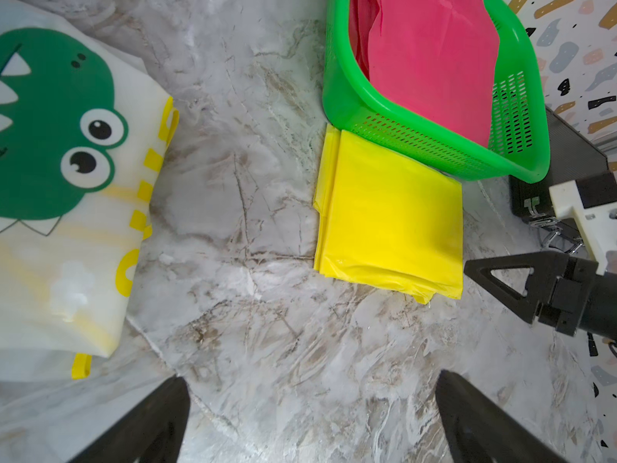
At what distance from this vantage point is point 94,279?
6.33 inches

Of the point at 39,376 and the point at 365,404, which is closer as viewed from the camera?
the point at 39,376

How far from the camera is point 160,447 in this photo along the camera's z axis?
0.262ft

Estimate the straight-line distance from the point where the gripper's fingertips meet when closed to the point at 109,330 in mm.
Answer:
152

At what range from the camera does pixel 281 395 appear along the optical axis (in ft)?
0.80

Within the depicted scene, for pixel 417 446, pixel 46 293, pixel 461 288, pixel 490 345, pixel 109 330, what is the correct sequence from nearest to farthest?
pixel 46 293 → pixel 109 330 → pixel 417 446 → pixel 461 288 → pixel 490 345

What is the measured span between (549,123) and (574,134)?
9.6 cm

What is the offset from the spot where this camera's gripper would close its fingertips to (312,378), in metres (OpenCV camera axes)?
(0.002, 0.087, 0.166)

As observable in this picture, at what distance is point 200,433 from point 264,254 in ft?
0.49

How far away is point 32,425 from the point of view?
17.3 cm

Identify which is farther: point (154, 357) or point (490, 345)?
point (490, 345)

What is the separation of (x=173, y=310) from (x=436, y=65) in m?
0.38

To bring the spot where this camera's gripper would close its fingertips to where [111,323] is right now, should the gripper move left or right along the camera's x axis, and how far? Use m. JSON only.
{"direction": "left", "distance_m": 0.130}

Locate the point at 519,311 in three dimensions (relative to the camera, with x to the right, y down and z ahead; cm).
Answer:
(20.2, 7.2, 24.2)

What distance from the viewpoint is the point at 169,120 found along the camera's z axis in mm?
199

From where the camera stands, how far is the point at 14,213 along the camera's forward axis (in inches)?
5.59

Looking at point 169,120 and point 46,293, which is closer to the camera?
point 46,293

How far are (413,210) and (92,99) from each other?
33.0 cm

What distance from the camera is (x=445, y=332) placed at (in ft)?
1.16

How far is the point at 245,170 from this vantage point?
27.0 centimetres

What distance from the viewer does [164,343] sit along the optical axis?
213mm

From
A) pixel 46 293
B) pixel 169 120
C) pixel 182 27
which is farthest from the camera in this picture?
pixel 182 27

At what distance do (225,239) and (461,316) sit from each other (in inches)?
13.65

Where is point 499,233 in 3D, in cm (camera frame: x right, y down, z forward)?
(33.8, 0.3, 45.2)

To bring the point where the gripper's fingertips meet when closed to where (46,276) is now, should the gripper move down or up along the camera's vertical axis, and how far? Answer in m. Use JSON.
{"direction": "up", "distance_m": 0.029}

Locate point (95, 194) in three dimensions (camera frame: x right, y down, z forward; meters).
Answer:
(-0.129, -0.021, 0.160)

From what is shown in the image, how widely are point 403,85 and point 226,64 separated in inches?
7.51
